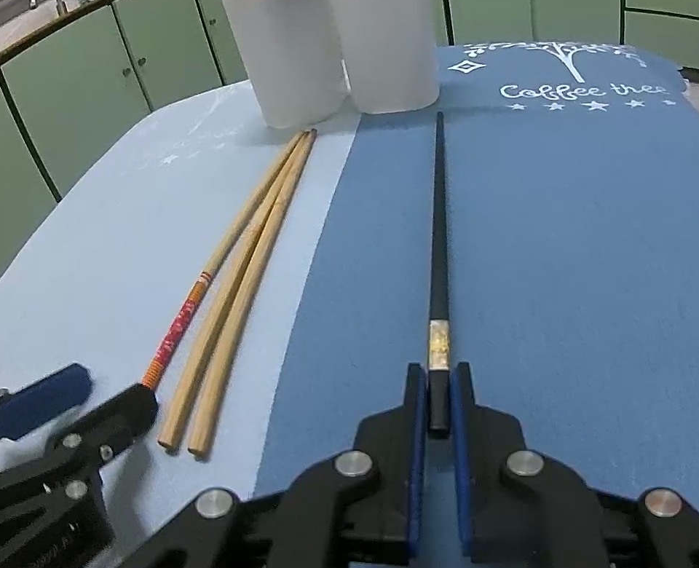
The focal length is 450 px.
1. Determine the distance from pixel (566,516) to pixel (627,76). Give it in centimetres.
35.2cm
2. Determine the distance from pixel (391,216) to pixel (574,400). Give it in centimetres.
12.5cm
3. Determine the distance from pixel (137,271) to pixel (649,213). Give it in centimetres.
27.5cm
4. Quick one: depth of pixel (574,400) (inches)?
4.9in
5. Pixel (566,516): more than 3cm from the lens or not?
Yes
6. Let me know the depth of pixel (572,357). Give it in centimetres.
13.4cm
